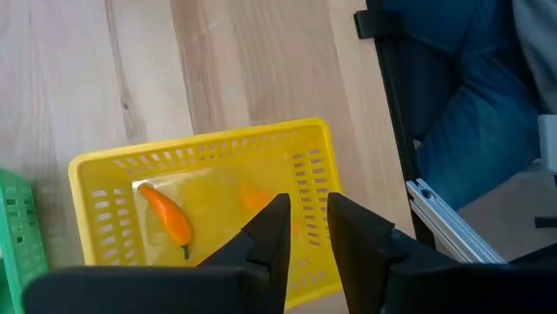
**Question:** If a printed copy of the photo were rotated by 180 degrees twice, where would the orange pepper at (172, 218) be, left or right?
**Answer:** left

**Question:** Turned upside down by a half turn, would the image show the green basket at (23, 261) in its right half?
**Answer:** yes

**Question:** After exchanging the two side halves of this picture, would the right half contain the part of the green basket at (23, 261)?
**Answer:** yes

